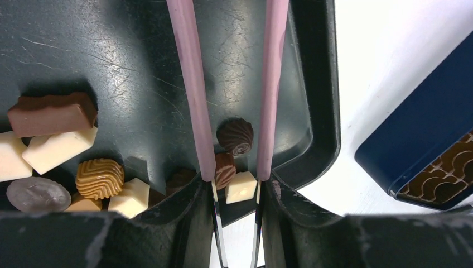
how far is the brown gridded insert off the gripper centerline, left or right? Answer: About 26.0 cm right.
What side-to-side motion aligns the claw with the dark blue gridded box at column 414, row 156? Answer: Around 16.6 cm right.
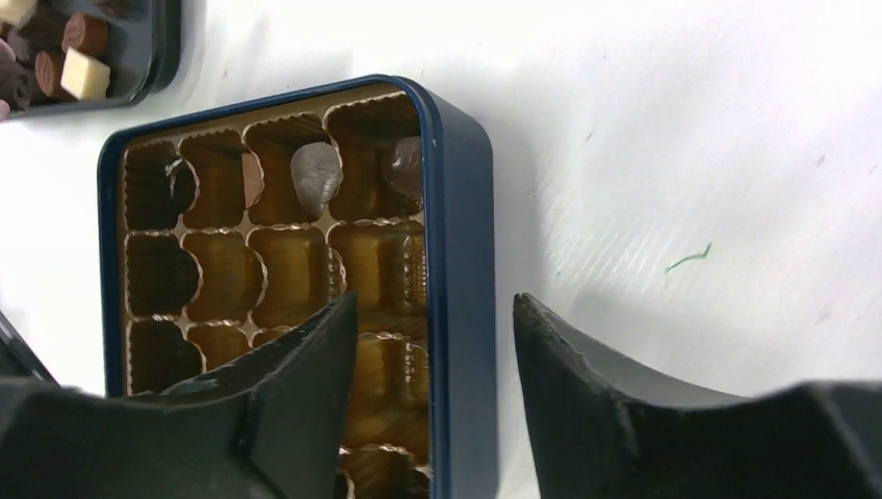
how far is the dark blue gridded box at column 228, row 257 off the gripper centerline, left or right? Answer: About 10.0 cm left.
